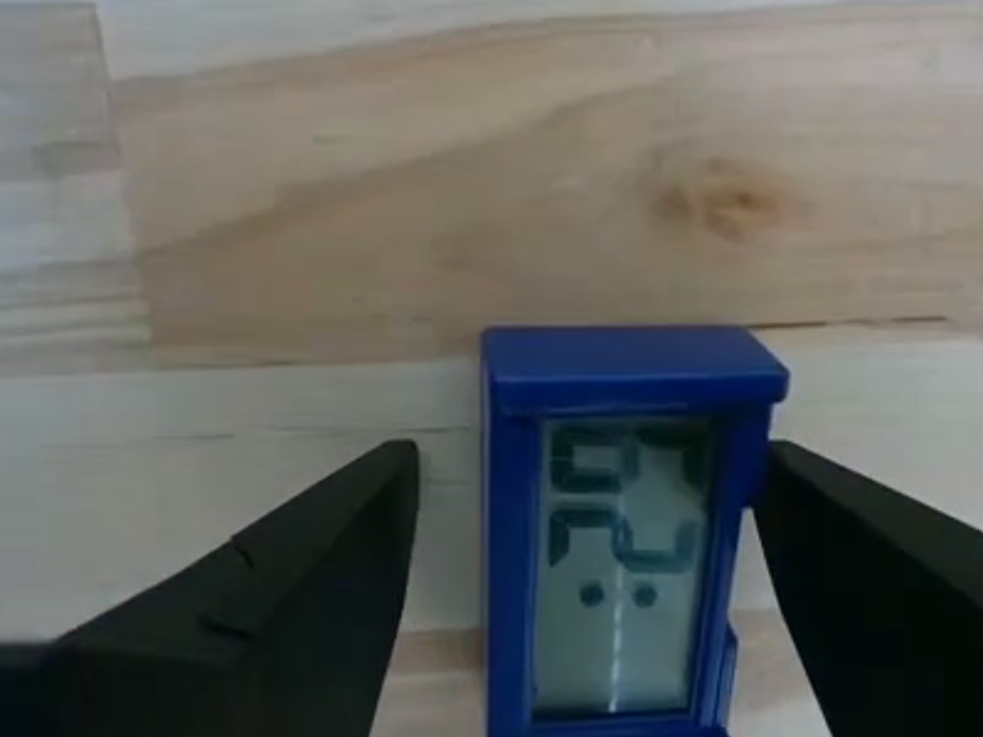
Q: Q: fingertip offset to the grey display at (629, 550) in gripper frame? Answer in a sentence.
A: In the tool frame, the grey display at (629, 550) is offset from the fingertips by 0.4 cm to the right, 0.4 cm down and 1.4 cm back.
